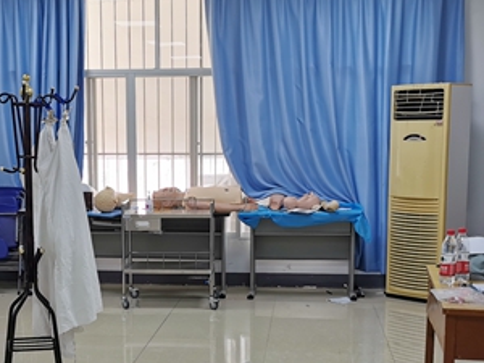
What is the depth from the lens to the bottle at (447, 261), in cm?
370.9
